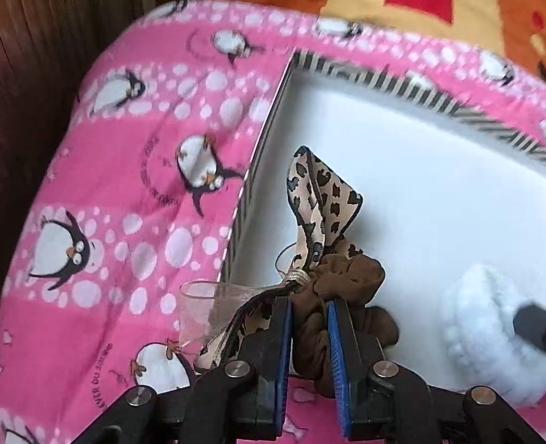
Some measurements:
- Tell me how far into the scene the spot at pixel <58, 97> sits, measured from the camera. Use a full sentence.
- By my estimate, the spot at pixel <58, 97> is 13.8 in from the camera.
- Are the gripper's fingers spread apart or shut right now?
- The two fingers look nearly closed, with only a narrow gap between them.
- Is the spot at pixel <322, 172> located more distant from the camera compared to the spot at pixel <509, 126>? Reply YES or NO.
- NO
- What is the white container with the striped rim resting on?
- It is resting on a pink cloth printed with penguins.
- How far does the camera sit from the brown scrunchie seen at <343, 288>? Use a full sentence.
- Looking through the camera, the brown scrunchie seen at <343, 288> is about 4.8 in away.
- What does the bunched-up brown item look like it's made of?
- It looks like it's made of soft, gathered fabric.
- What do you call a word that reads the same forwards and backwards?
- A palindrome
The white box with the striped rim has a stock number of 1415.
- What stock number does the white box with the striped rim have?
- 1415
